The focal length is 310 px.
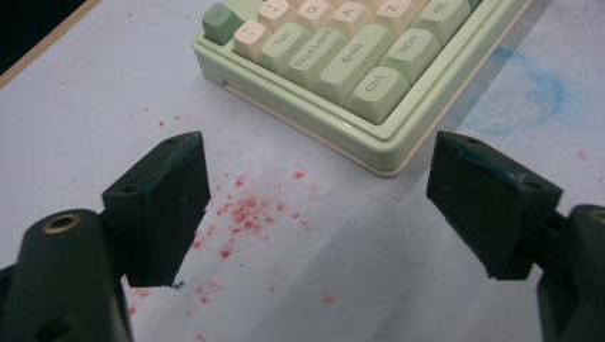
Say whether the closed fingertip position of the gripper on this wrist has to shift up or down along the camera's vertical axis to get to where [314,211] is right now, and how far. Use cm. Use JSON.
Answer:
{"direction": "down", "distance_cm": 2.3}

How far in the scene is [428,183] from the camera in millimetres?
101

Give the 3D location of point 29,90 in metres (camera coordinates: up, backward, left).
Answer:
(0.076, -0.289, 0.257)

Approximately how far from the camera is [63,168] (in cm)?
21.4

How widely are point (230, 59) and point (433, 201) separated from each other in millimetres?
125

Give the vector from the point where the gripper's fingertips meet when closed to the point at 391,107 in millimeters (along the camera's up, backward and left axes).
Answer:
(21, -17, -31)

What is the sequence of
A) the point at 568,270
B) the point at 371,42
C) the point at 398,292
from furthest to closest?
the point at 371,42, the point at 398,292, the point at 568,270

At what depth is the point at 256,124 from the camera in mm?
176

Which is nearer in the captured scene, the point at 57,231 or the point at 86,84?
the point at 57,231

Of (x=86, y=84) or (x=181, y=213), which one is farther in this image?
(x=86, y=84)

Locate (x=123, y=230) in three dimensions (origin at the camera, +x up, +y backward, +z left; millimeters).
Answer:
(-14, -72, 42)

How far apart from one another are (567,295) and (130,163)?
211 millimetres

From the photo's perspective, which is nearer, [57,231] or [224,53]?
[57,231]

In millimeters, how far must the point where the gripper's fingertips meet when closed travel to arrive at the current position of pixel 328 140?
43

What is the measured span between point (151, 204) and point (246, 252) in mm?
75

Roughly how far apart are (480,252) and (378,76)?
0.252ft

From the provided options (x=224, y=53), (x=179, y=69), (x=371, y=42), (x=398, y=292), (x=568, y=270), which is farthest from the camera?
(x=179, y=69)

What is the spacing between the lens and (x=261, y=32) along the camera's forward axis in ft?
0.512

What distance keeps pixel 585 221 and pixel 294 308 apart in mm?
96

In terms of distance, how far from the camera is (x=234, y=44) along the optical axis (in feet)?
0.534

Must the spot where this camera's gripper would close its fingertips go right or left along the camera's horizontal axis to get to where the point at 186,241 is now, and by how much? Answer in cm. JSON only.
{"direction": "left", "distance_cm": 3.8}

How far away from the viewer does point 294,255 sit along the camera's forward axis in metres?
0.132

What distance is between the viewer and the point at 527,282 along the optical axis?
0.337 ft

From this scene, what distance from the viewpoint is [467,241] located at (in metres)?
0.086

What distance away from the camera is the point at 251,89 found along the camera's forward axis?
0.167 metres

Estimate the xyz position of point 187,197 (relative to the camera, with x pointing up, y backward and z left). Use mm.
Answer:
(-8, -90, 34)
